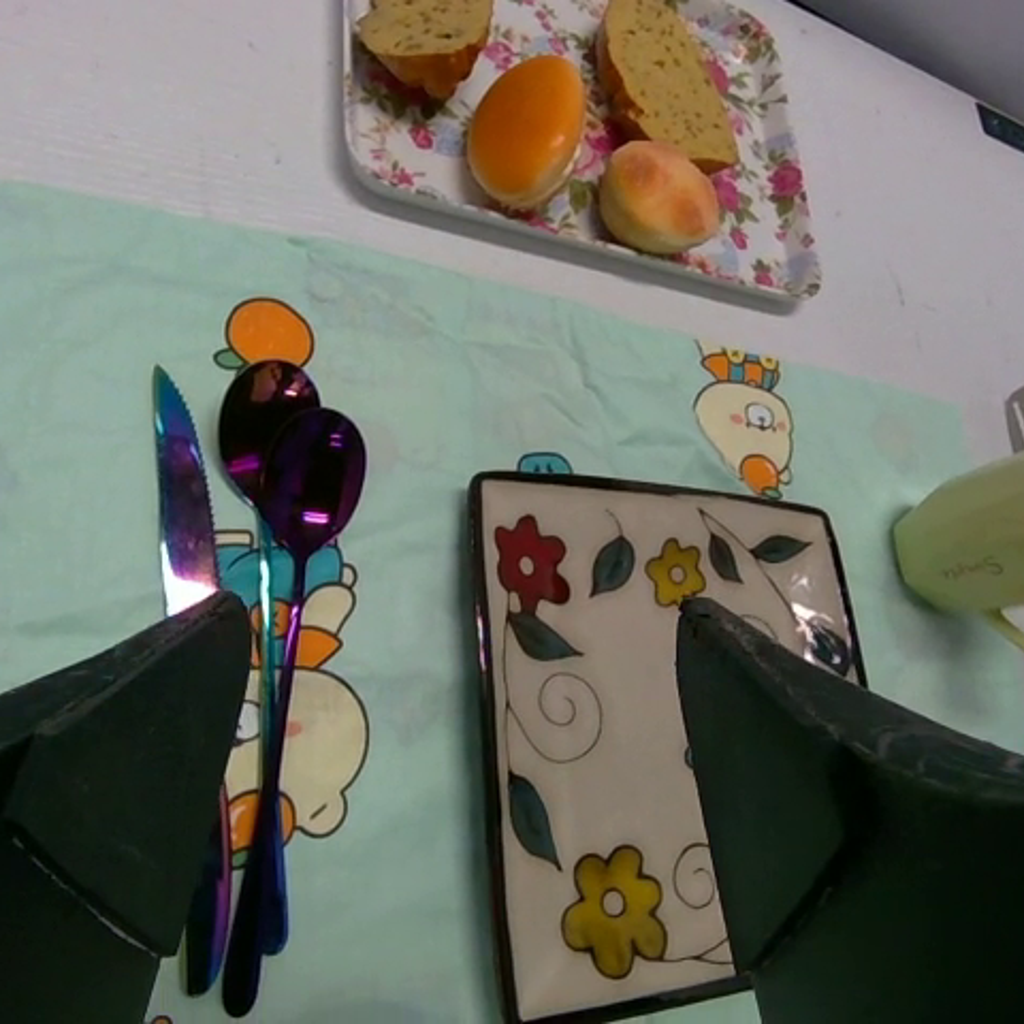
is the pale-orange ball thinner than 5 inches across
yes
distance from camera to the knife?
12.0 inches
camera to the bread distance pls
14.9 inches
